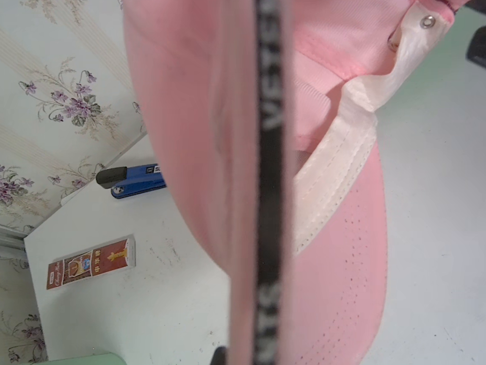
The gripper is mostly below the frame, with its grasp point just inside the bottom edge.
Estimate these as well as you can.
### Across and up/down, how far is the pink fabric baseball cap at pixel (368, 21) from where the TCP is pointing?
I'd say 8 cm to the right and 10 cm up.

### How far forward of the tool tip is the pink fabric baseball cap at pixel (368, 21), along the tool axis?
About 14 cm, forward only.

